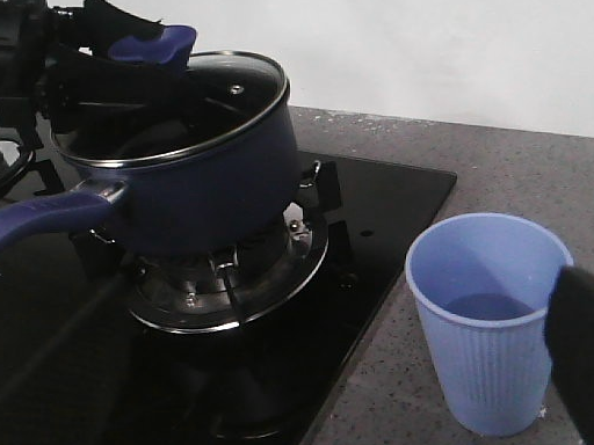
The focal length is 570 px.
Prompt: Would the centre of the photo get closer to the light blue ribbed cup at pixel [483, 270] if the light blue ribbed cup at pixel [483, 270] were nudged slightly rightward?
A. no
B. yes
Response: A

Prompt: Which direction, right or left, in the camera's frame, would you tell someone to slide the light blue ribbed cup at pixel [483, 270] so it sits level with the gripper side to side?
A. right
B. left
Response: B

